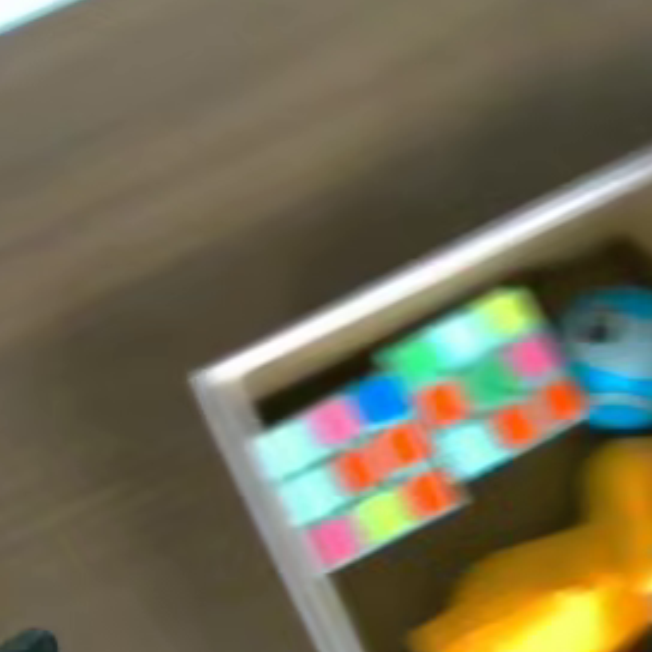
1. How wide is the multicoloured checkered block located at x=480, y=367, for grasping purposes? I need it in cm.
5.7 cm.
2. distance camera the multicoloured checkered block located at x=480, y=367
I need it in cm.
29.2 cm.
